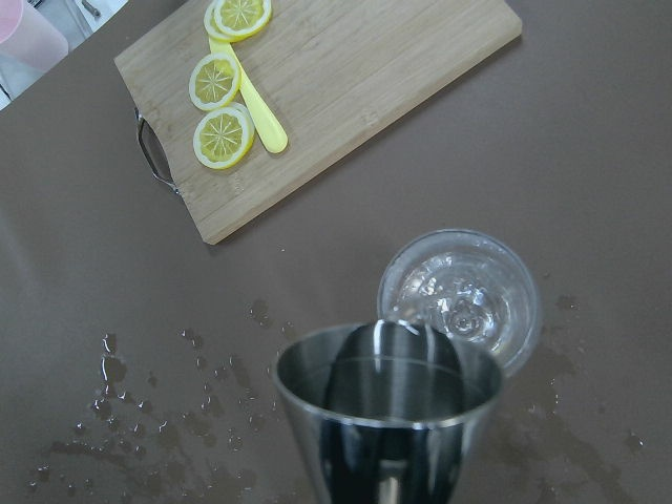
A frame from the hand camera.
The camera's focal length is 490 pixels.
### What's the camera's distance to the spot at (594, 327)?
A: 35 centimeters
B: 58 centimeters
A

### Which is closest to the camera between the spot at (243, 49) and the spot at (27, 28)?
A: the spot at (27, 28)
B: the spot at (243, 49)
B

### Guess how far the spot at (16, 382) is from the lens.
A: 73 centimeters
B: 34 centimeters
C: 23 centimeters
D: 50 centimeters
D

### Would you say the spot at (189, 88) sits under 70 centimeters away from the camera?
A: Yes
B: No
A

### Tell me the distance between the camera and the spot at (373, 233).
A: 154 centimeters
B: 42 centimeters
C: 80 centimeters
B

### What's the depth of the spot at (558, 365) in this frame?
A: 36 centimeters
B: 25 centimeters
A

